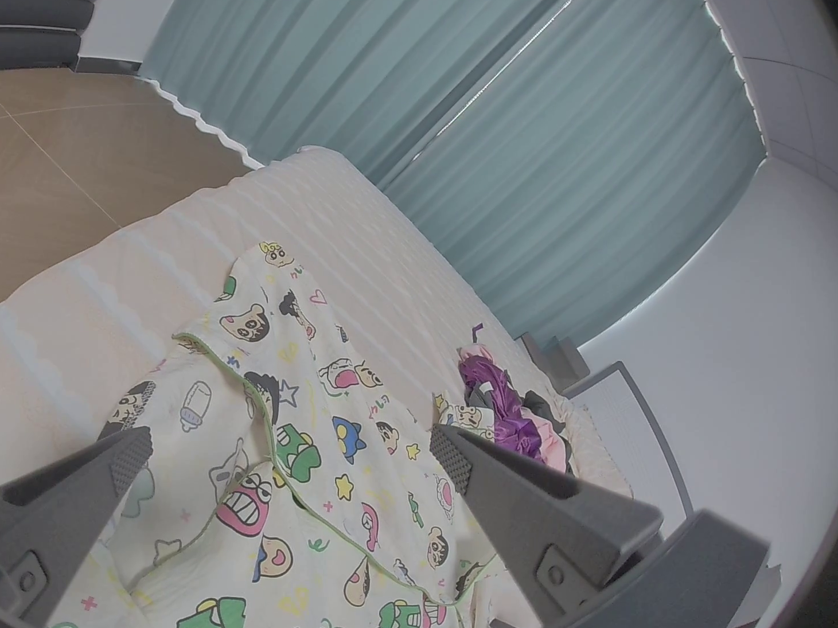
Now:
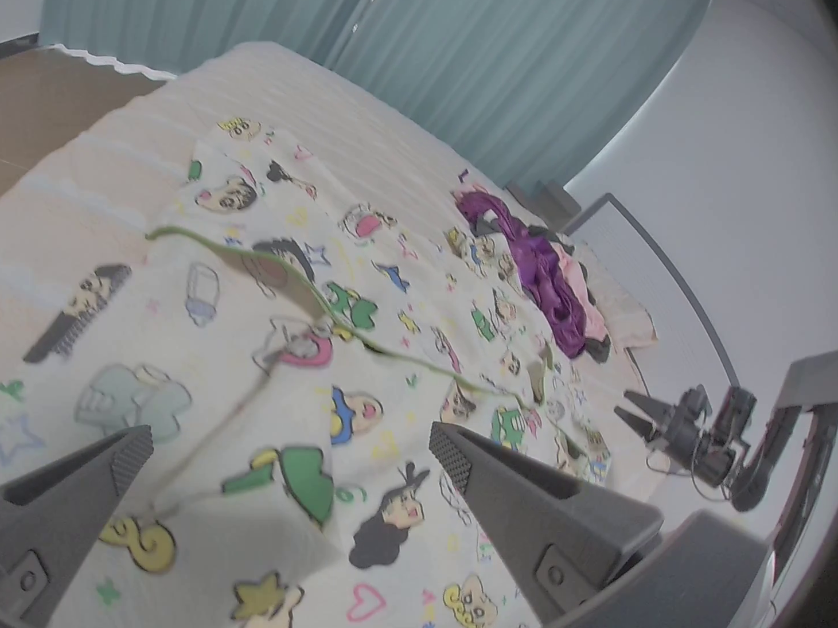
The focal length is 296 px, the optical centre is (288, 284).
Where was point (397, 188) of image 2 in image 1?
[399, 344]
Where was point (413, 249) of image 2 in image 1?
[384, 413]
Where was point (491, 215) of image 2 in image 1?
[487, 387]
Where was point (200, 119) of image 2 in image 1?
[242, 242]
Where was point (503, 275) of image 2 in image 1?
hidden
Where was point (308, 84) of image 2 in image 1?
[355, 210]
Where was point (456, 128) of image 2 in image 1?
[486, 271]
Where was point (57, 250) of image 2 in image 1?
[85, 351]
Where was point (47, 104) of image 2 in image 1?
[126, 136]
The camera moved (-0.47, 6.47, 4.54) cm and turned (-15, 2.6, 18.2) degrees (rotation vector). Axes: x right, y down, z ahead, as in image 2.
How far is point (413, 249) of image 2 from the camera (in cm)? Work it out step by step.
Match in image 1: (384, 413)
Lens distortion: too large to triangulate
Depth ≈ 30.7 cm
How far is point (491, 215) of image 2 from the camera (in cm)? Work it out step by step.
Match in image 1: (487, 387)
Lens distortion: too large to triangulate
Depth ≈ 47.1 cm
